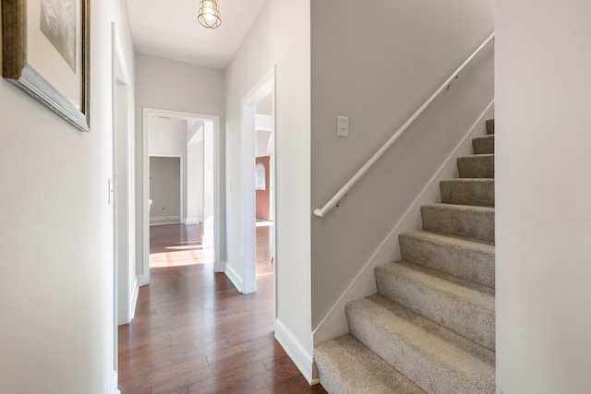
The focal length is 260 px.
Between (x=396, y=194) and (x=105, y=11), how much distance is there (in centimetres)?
214

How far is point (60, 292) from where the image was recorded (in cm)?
78

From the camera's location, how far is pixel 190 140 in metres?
7.26

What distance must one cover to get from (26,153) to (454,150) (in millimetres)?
2608

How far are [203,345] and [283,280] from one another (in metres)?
0.76

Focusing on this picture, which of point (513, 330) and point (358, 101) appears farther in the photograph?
point (358, 101)

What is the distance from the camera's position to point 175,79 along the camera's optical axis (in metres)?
3.31

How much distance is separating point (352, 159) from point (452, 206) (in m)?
0.87

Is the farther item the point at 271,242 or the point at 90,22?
the point at 271,242

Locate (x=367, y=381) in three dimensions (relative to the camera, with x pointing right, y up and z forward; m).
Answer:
(0.36, -0.94, 1.34)

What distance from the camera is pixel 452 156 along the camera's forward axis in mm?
2244

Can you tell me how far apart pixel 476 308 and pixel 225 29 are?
3113mm

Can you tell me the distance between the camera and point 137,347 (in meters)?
1.95

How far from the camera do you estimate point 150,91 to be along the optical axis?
10.4 ft

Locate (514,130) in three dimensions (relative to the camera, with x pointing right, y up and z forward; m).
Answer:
(0.69, 0.21, 0.82)

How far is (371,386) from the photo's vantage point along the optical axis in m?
1.30

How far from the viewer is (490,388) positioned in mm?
1044

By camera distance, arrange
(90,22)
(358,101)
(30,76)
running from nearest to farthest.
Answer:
(30,76) → (90,22) → (358,101)

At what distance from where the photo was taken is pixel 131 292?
2.53 meters

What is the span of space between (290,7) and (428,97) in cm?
122

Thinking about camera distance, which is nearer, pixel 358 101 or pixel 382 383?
pixel 382 383

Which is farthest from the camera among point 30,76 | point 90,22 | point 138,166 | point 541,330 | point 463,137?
point 138,166

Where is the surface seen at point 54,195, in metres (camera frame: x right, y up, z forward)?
(-0.70, 0.01, 0.76)
